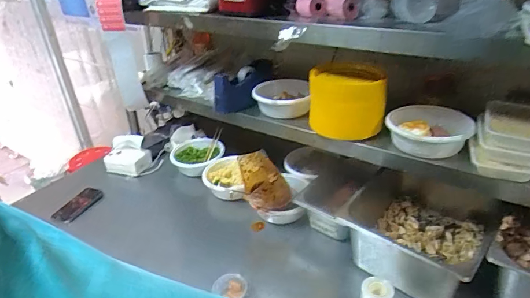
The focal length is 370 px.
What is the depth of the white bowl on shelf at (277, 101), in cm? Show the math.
Endpoints: (251, 97), (309, 97)
Real span ≈ 15.5 cm
Apparent span = 309 - 251 = 58 px
Distance from the camera = focal length × real span / apparent span = 370 × 15.5 / 58 = 98.9 cm
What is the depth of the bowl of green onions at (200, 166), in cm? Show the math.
Endpoints: (183, 174), (220, 141)
Real span ≈ 16.3 cm
Apparent span = √((220 - 183)² + (174 - 141)²) = 50 px
Distance from the camera = focal length × real span / apparent span = 370 × 16.3 / 50 = 120.6 cm
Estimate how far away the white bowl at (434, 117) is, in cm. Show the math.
Endpoints: (384, 123), (475, 123)
Real span ≈ 19.5 cm
Apparent span = 475 - 384 = 91 px
Distance from the camera = focal length × real span / apparent span = 370 × 19.5 / 91 = 79.3 cm
